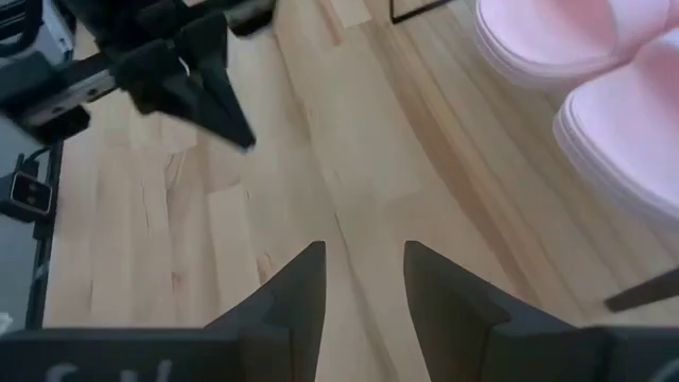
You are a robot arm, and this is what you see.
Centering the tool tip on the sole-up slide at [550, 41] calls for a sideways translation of eleven centimetres to the right.
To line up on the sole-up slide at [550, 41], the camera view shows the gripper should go up.
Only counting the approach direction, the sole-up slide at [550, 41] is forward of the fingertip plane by twelve centimetres.
